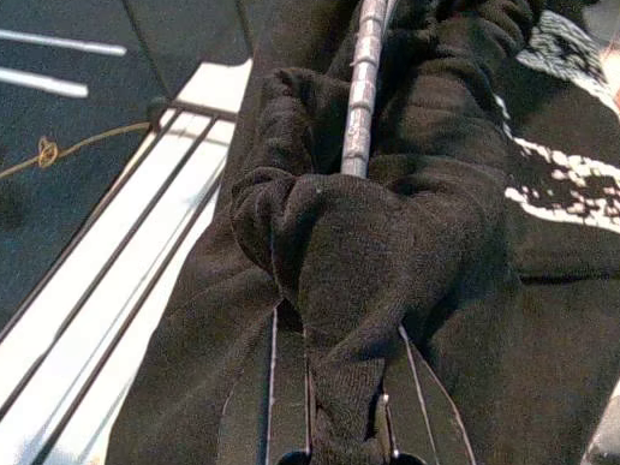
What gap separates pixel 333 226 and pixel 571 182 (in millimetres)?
174

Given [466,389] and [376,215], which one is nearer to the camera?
[376,215]

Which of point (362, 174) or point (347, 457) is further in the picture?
point (362, 174)

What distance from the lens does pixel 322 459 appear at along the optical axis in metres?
0.067

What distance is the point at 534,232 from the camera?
0.181 m

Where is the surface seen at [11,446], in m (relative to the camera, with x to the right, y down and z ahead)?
(-0.571, 0.409, 0.904)

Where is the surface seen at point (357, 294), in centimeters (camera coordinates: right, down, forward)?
(0.8, 1.0, 7.9)

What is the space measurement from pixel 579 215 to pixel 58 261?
1124mm

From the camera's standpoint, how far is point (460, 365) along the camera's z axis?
0.124 meters

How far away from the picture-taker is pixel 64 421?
811 millimetres

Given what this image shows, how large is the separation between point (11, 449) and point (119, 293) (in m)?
0.353

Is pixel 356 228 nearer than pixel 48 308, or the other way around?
pixel 356 228

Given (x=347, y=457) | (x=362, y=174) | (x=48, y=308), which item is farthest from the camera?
(x=48, y=308)

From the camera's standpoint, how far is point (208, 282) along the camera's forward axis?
141 mm

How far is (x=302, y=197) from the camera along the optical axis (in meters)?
0.083

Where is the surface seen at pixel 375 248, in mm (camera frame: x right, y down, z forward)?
(11, 3, 81)

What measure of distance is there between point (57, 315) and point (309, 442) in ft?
3.697

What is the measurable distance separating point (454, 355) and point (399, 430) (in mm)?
62

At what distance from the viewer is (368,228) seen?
0.082m

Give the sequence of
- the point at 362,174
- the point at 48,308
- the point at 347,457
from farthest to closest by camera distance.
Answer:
the point at 48,308 → the point at 362,174 → the point at 347,457

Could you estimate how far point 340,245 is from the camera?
81 mm

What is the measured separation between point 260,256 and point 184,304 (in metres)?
0.055

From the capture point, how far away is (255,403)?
72mm
